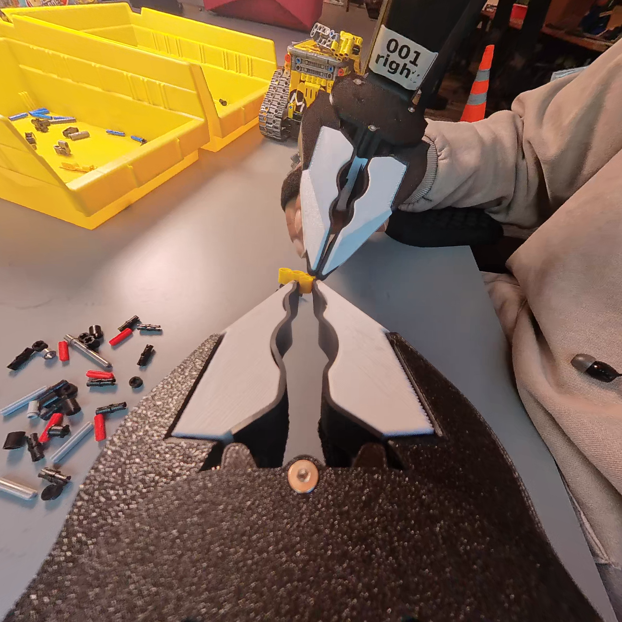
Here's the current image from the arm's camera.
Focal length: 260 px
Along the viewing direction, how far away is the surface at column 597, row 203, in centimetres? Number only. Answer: 20
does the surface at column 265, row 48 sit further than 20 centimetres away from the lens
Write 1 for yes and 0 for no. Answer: 1
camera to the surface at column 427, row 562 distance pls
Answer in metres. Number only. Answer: 0.04
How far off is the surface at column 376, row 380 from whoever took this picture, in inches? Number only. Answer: 3
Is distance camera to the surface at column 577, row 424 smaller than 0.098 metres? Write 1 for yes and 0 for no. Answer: 0
